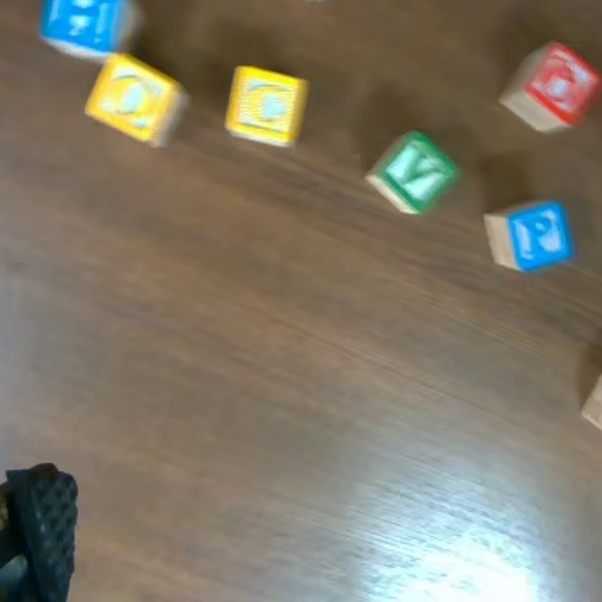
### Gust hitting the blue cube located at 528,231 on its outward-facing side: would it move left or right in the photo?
left

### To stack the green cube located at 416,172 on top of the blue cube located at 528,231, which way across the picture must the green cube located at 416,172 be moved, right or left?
right

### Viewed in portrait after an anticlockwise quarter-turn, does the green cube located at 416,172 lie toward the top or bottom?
top

